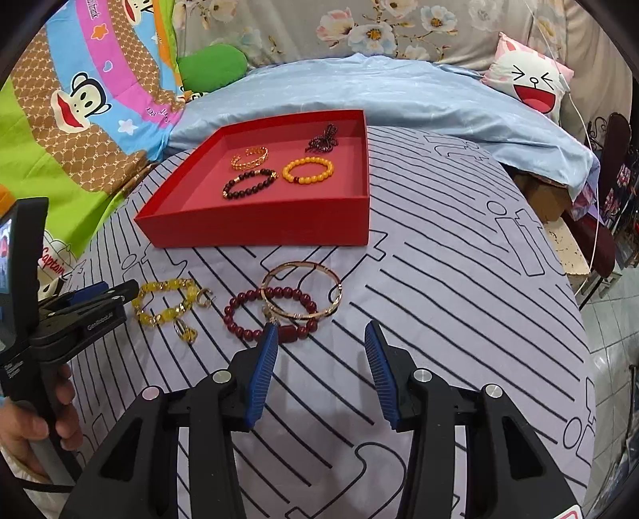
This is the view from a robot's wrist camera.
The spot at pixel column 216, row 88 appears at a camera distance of 81.3 cm.
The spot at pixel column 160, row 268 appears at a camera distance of 22.8 cm.
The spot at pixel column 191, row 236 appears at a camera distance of 22.1 cm.
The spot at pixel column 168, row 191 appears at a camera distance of 25.8 cm.
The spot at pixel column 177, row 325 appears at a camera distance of 18.4 cm.
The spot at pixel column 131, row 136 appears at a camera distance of 41.9 cm.
